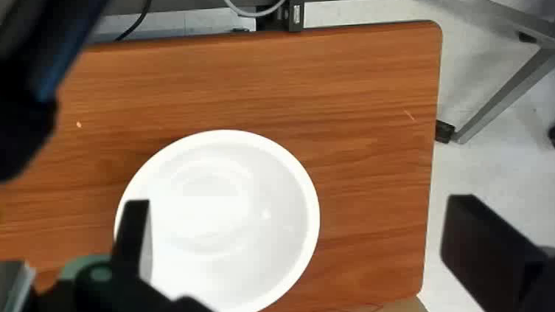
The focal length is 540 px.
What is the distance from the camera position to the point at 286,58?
578 millimetres

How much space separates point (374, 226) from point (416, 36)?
0.223m

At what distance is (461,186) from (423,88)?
992 millimetres

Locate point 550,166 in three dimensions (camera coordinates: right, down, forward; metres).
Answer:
(0.753, 0.029, 1.617)

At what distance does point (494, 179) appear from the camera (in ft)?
5.181

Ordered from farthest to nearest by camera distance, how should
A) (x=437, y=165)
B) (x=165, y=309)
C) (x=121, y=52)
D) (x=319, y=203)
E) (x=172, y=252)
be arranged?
(x=437, y=165)
(x=319, y=203)
(x=172, y=252)
(x=121, y=52)
(x=165, y=309)

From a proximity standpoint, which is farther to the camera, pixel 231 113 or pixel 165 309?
pixel 231 113

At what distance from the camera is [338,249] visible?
66.0cm

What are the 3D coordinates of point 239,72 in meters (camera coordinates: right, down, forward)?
(-0.041, -0.087, 0.566)

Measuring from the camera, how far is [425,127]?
648 millimetres

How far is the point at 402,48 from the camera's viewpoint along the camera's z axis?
614mm

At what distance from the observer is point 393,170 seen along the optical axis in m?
0.651

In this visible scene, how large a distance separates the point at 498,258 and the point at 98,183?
0.479m

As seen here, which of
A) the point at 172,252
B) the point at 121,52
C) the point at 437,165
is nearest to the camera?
the point at 121,52

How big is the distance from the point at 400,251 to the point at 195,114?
1.015 feet

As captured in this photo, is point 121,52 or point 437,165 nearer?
point 121,52

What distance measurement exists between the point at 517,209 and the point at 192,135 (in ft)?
4.306

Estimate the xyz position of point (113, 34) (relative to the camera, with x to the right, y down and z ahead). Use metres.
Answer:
(-0.170, -0.127, 0.545)

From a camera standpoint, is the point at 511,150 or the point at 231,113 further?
the point at 511,150

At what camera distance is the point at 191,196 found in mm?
579

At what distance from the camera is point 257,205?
600 millimetres

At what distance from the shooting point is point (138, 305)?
97 mm

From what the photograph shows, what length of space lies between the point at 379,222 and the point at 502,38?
97.3cm
